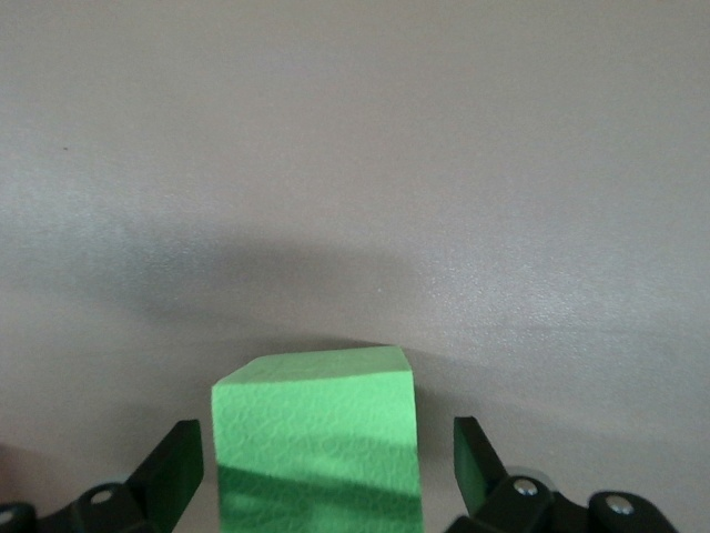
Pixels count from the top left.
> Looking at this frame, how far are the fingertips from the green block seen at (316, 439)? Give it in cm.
4.0
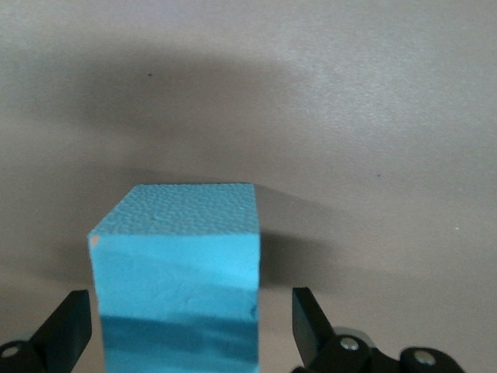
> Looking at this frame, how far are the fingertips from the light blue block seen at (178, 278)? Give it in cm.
5.5
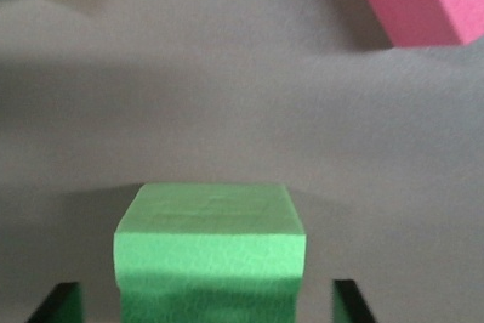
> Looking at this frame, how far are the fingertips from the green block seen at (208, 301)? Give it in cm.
1.9
